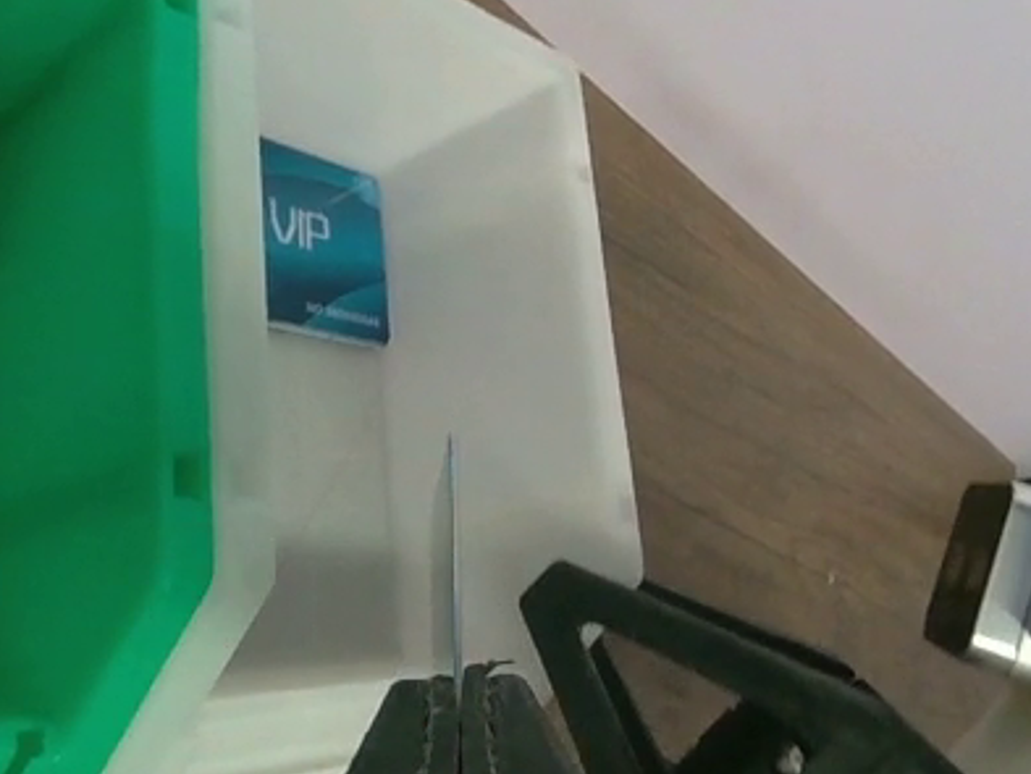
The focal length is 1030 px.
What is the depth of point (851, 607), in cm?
50.4
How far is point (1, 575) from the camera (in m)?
0.195
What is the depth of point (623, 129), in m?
0.460
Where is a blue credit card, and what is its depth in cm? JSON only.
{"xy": [323, 224], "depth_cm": 29.6}
